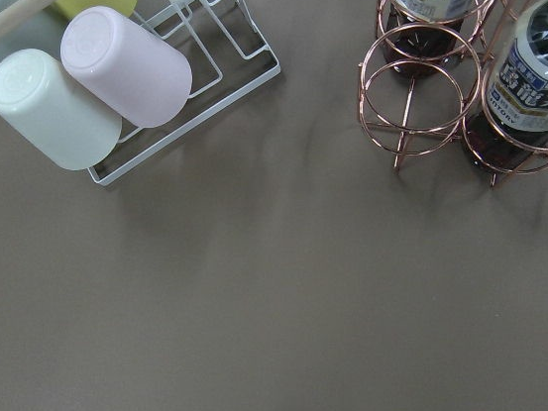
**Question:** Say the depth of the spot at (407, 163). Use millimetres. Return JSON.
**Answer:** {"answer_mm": 445}

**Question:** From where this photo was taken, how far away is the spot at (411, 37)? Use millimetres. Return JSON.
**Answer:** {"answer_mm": 387}

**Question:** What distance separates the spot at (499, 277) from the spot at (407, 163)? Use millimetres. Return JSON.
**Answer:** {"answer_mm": 133}

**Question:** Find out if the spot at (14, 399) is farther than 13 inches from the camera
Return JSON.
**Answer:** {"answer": true}

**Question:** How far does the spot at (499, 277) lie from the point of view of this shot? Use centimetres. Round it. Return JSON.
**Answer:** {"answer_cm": 41}

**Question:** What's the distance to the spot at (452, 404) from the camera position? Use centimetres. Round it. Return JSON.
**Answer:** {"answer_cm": 40}

